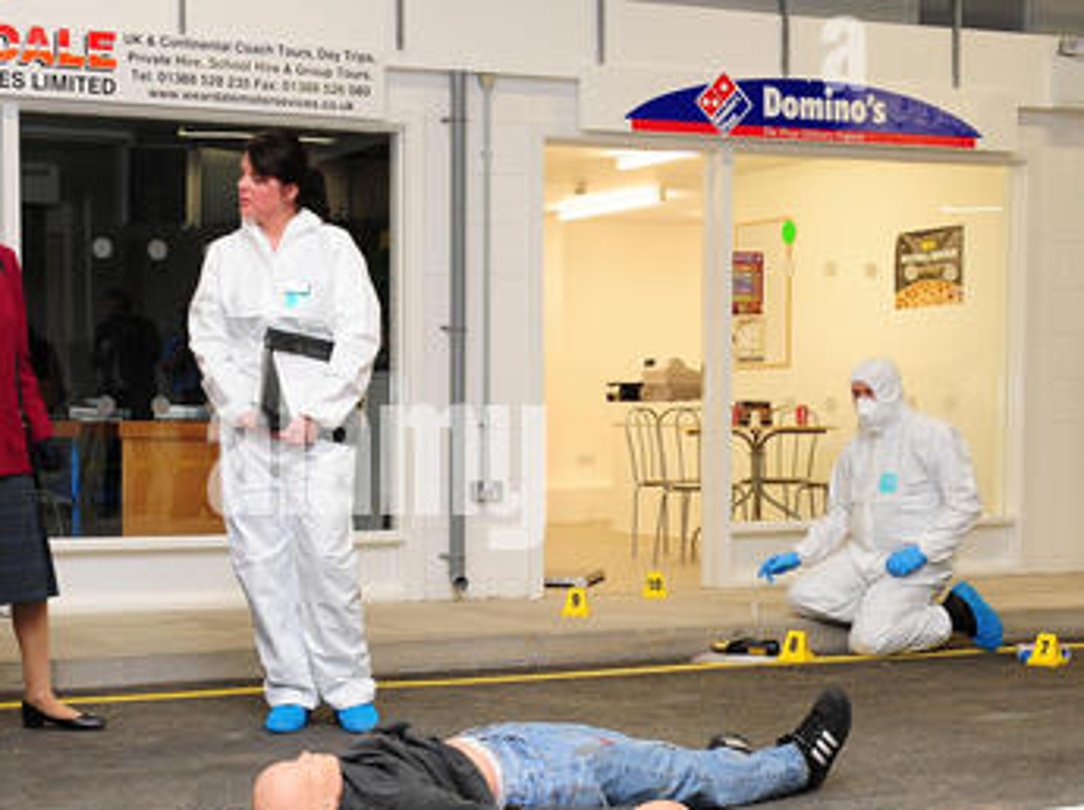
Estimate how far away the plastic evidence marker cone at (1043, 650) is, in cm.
918.8
